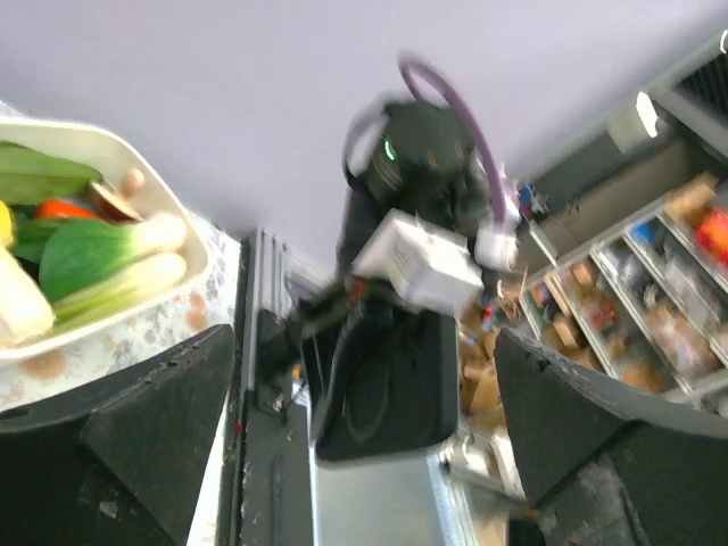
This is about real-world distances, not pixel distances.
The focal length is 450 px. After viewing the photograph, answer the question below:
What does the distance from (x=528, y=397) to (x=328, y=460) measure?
0.704 ft

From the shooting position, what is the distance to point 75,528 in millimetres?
72

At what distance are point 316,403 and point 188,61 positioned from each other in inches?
24.31

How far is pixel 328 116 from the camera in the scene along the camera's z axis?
793mm

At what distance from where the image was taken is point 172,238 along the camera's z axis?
63.0 cm

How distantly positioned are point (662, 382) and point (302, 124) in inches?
142.11

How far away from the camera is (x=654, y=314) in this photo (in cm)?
351.1

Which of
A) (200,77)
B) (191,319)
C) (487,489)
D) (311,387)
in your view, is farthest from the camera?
(487,489)

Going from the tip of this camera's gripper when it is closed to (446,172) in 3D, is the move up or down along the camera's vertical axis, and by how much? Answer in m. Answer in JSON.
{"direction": "up", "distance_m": 0.082}

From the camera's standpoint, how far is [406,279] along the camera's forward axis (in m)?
0.222

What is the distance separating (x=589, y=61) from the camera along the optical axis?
2.576 feet

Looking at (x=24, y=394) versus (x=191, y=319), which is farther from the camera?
(x=191, y=319)

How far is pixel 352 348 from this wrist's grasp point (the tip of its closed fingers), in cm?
13.5

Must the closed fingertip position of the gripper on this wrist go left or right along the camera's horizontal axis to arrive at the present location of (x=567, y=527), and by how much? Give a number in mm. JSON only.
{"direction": "right", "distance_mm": 45}

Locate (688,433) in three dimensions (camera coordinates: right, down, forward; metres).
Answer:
(0.047, 0.023, 0.063)

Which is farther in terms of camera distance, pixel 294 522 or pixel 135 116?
pixel 135 116

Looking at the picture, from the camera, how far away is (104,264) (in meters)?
0.519

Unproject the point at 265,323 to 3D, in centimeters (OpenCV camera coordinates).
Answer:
(-17.2, 8.0, 76.3)

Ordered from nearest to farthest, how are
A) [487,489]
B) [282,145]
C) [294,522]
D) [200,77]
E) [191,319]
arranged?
1. [294,522]
2. [191,319]
3. [200,77]
4. [282,145]
5. [487,489]

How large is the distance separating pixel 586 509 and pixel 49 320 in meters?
0.485

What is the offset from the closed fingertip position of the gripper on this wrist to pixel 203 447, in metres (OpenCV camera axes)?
(-0.043, 0.028, -0.027)

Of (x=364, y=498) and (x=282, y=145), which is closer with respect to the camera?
(x=364, y=498)

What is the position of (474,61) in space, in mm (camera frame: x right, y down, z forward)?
(188, -370, 757)

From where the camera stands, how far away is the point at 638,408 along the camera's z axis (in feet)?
0.265

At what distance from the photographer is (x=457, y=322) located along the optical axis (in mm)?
224

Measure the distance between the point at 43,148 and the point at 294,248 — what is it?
19.52 inches

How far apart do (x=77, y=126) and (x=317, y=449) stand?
0.561m
